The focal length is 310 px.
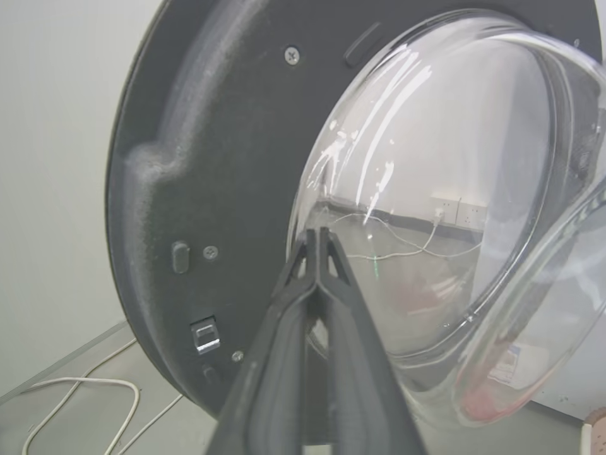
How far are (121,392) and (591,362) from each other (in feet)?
3.055

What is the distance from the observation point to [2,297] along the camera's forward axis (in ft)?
2.196

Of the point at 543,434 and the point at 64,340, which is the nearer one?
the point at 543,434

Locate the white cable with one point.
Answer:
[77, 380]

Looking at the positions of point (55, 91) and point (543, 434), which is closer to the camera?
point (543, 434)

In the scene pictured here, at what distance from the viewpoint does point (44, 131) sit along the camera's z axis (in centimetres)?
63.0

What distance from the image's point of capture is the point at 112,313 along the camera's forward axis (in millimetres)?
846

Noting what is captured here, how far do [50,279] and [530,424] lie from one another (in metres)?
1.032

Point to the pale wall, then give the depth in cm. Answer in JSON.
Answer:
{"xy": [17, 157], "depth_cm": 61.7}

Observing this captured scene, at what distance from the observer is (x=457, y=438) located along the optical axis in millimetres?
535

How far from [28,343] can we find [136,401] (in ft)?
0.952

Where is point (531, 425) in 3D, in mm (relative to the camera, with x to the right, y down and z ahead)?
(415, 362, 530)

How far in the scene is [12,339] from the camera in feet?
2.313

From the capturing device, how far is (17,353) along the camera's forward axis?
28.39 inches

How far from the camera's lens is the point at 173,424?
2.105 ft

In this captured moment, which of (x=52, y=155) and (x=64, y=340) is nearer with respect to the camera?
(x=52, y=155)

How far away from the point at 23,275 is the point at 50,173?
231mm

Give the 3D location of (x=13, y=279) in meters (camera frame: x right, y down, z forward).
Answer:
(-0.616, 0.111, 0.675)

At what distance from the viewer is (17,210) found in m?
0.643
